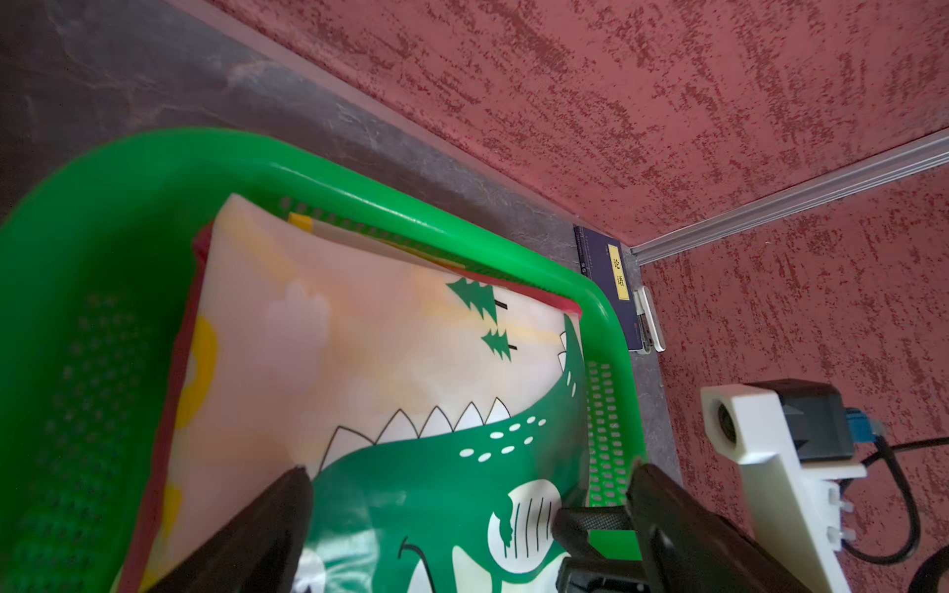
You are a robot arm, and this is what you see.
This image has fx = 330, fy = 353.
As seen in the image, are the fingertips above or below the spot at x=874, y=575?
Above.
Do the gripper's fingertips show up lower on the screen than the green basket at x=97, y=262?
Yes.
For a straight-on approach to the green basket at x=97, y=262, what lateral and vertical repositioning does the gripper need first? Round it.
Left by 0.13 m, up by 0.05 m.
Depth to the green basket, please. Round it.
~0.11 m.
